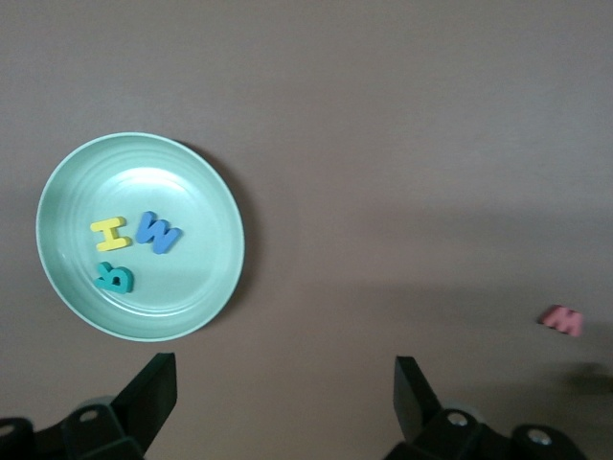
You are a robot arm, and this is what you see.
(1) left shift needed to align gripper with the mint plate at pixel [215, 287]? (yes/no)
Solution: yes
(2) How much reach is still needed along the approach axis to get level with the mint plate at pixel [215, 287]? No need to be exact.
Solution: 0.20 m
